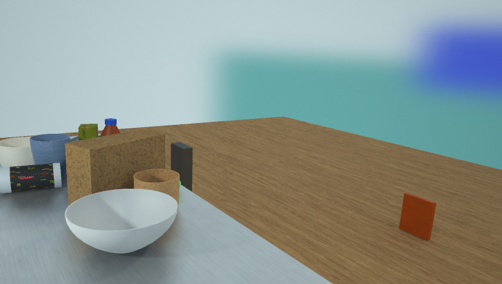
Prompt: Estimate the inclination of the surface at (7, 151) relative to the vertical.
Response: Around 1 degree

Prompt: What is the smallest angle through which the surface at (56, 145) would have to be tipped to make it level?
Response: Around 87 degrees

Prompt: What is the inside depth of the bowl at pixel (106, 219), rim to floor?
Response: Around 2.5 inches

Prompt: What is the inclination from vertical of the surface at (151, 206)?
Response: Around 35 degrees

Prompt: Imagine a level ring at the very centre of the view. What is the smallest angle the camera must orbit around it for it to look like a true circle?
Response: Around 77 degrees

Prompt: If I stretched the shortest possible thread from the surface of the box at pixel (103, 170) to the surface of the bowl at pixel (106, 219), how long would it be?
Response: Around 1.5 inches

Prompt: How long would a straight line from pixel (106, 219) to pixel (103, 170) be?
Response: Around 4.2 inches

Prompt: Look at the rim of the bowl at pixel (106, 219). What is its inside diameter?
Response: Around 7.0 inches

